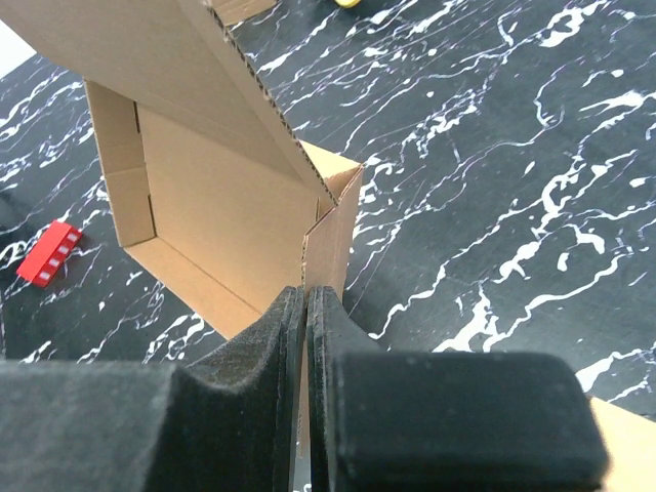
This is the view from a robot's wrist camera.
- Which one is closer to the lens, the spot at pixel (580, 68) or the spot at pixel (59, 299), in this image? Use a full sentence.
- Of the spot at pixel (580, 68) and the spot at pixel (59, 299), the shallower in depth is the spot at pixel (580, 68).
- Depth of the spot at pixel (362, 150) from the viewer? Use a full sentence.
- The camera sees the spot at pixel (362, 150) at a depth of 12.4 inches.
- Distance of the spot at pixel (542, 82) from the lens? Use a full sentence.
- In camera coordinates, the spot at pixel (542, 82) has a depth of 11.4 inches.
- Distance of the spot at pixel (34, 186) from camera < 7 inches?
- No
- What's the depth to the spot at pixel (563, 247)? Use a full sentence.
- Looking through the camera, the spot at pixel (563, 247) is about 9.2 inches away.
